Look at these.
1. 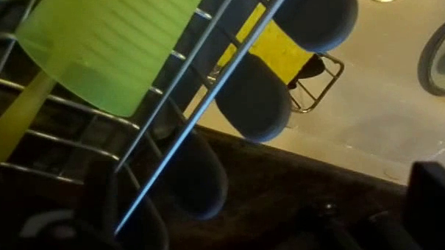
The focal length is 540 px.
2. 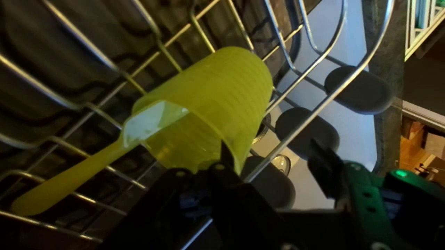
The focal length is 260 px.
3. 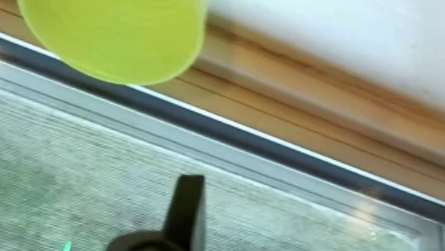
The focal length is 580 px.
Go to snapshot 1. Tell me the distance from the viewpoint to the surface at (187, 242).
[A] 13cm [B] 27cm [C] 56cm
C
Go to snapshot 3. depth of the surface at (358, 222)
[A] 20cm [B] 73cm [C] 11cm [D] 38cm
D
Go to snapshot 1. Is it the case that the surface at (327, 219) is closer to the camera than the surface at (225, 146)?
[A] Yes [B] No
B
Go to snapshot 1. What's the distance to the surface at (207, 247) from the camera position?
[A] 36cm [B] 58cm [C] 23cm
B
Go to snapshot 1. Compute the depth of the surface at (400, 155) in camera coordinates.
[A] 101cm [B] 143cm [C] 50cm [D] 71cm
D
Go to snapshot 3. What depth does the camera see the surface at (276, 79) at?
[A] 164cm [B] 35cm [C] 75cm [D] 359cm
B
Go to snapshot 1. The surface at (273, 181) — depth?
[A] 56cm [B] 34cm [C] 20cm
A
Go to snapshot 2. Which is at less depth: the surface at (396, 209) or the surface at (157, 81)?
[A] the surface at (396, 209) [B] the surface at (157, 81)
A
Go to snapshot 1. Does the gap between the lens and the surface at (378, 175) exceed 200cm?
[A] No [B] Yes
A
